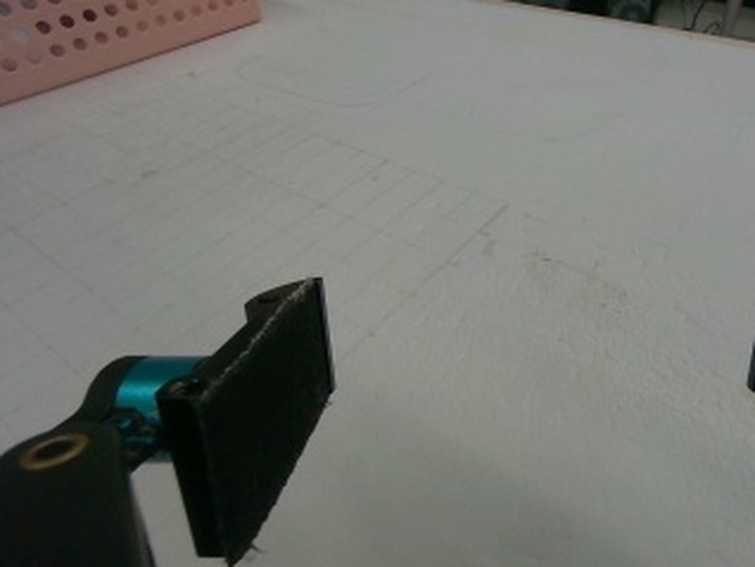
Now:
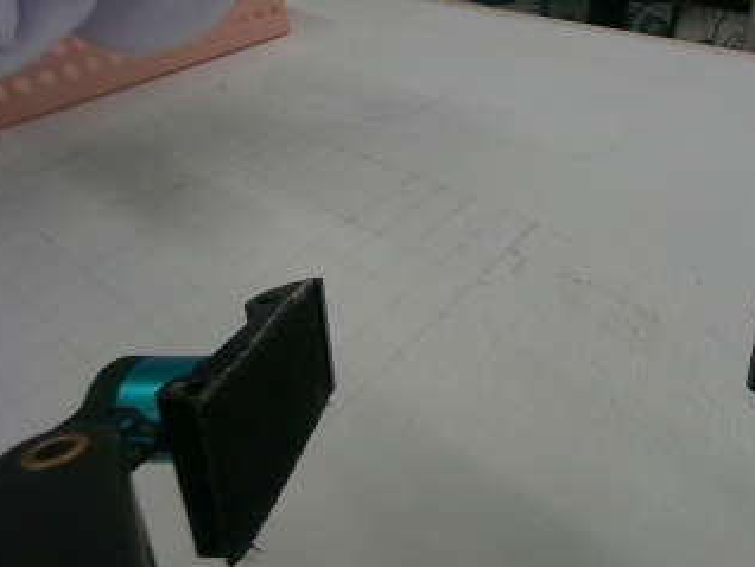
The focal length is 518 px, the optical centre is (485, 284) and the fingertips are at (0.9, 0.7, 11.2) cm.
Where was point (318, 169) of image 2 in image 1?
[290, 155]
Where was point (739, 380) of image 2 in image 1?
[704, 352]
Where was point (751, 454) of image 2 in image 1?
[715, 423]
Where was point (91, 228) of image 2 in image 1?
[56, 217]
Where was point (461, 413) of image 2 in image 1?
[431, 390]
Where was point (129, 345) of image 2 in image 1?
[96, 332]
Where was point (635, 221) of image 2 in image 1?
[605, 201]
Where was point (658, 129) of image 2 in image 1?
[630, 112]
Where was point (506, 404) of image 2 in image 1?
[476, 380]
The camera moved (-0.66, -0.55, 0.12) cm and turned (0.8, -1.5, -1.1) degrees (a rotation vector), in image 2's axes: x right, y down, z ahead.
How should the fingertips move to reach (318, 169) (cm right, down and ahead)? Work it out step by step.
In image 1: (290, 155)
Lens distortion: small, but the parallax is too slight for a reliable depth
Estimated depth ≈ 29.1 cm
Right of the camera = (x - centre x) · depth / focal length = (318 - 485) · 29.1 / 518 = -9.4 cm
Down from the camera = (y - centre y) · depth / focal length = (169 - 284) · 29.1 / 518 = -6.5 cm
From the fingertips = (right, down, depth) - fingertips = (-9.4, -6.5, 29.1) - (0.9, 0.7, 11.2) = (-10.3, -7.2, 17.9) cm
If I closed now, would that point be between the fingertips? no
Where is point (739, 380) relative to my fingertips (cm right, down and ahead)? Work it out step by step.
In image 1: (704, 352)
Lens distortion: small
With the camera's turn undone = (704, 352) rotated by (-0.8, 1.5, 1.1) degrees = (719, 365)
Parallax in x = 719 - 739 = -20 px
Pixels from centre = 719 - 485 = 234 px
Depth = (focal length · move right - pixels from centre · move ahead) / parallax = (518 · (-0.66) - 234 · 0.12) / (-20) = (-341.88 - 28.08) / (-20) = -369.96 / (-20) = 18.5 cm
Right of the camera = (x - centre x) · depth / focal length = (739 - 485) · 18.5 / 518 = 9.1 cm
Down from the camera = (y - centre y) · depth / focal length = (380 - 284) · 18.5 / 518 = 3.4 cm
From the fingertips = (right, down, depth) - fingertips = (9.1, 3.4, 18.5) - (0.9, 0.7, 11.2) = (8.2, 2.7, 7.3) cm
If I closed now, would that point be between the fingertips? no
